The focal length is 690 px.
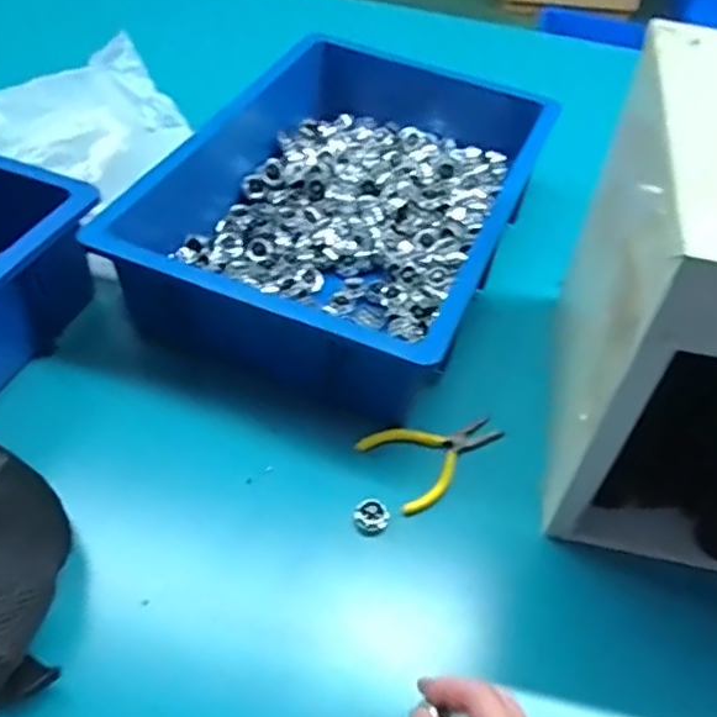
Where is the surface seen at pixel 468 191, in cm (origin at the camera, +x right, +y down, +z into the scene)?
(12.0, -18.0, 76.3)

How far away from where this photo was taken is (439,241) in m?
0.729

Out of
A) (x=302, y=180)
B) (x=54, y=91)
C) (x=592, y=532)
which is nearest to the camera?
(x=592, y=532)

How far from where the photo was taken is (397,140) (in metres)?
0.844

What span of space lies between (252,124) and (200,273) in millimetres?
200

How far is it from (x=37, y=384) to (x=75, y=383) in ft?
0.101

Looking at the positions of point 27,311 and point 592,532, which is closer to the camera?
point 592,532

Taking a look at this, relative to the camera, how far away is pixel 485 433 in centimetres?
60.1

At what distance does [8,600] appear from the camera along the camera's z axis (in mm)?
425

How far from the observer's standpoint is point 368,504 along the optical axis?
1.751 feet

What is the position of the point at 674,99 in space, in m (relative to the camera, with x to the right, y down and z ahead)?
(0.202, -0.165, 0.448)

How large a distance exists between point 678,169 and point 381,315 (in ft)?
1.081

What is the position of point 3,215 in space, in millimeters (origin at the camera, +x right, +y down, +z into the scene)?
(-402, -161, 814)

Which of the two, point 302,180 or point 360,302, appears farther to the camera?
point 302,180

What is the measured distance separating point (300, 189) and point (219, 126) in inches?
4.37

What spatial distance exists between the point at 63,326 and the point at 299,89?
382 millimetres

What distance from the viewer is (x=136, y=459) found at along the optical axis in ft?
1.933

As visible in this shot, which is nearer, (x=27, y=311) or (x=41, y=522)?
(x=41, y=522)

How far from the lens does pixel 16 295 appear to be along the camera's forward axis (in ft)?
1.868

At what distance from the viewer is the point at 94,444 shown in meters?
0.591

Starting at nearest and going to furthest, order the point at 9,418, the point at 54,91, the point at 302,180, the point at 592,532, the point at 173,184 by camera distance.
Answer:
the point at 592,532 → the point at 9,418 → the point at 173,184 → the point at 302,180 → the point at 54,91

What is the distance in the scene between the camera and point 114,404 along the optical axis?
608 mm

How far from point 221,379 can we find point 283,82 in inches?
14.20
